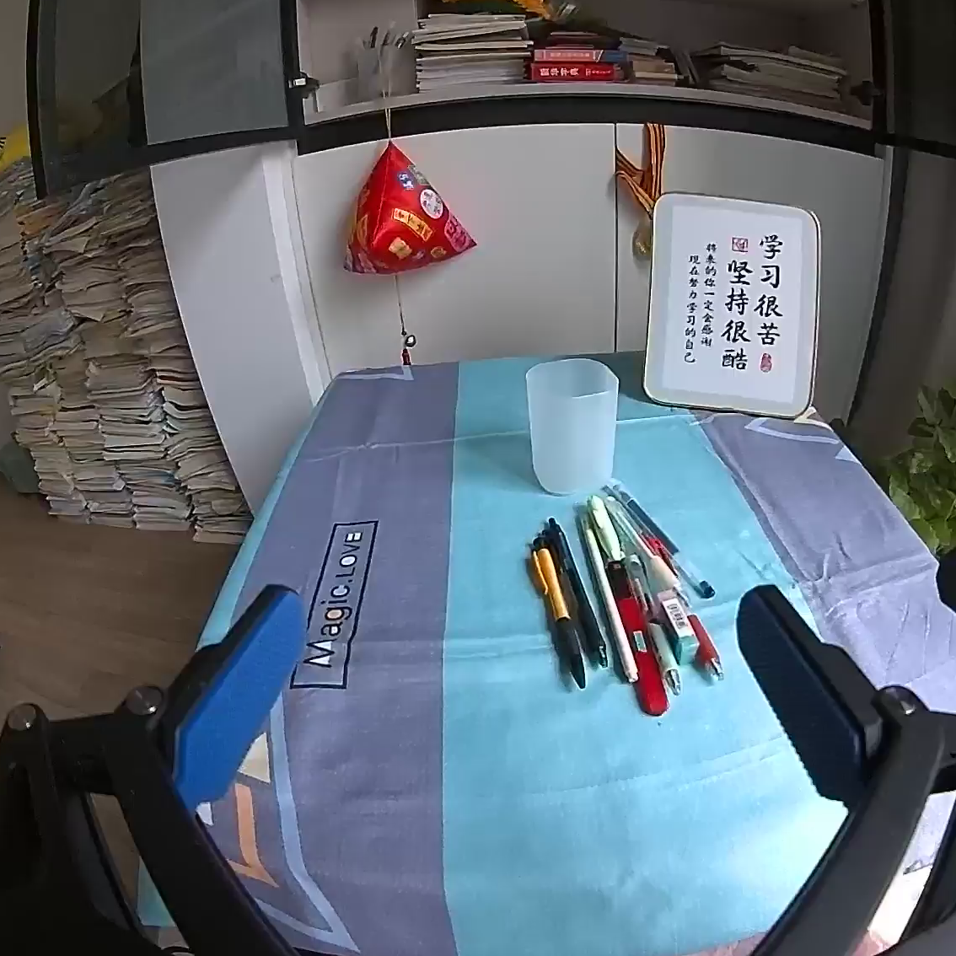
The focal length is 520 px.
1. Someone mistakenly called the smaller of these two the bigger one. Which did they call bigger, the framed calligraphy sign or the upright frosted plastic cup? Answer in JSON.
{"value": "the upright frosted plastic cup"}
2. Picture a shutter sliding down over the image from the top. Which gets covered first: the upright frosted plastic cup or the hanging red pouch? Answer in JSON.
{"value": "the hanging red pouch"}
3. Shifting the upright frosted plastic cup which way, right or left in the camera view, would widen the horizontal gap between it and the framed calligraphy sign? Answer in JSON.
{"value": "left"}
4. Moving the upright frosted plastic cup and the hanging red pouch only sideways so that one eclipses the other as seen from the camera, which gets eclipsed, the upright frosted plastic cup or the hanging red pouch? Answer in JSON.
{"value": "the hanging red pouch"}
5. In 'from the camera, the framed calligraphy sign is on the ___ of the upright frosted plastic cup', which option is incorrect, left or right? Answer in JSON.
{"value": "left"}
6. Going from the bottom of the image toward the top, which do you get to later: the hanging red pouch or the upright frosted plastic cup? Answer in JSON.
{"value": "the hanging red pouch"}
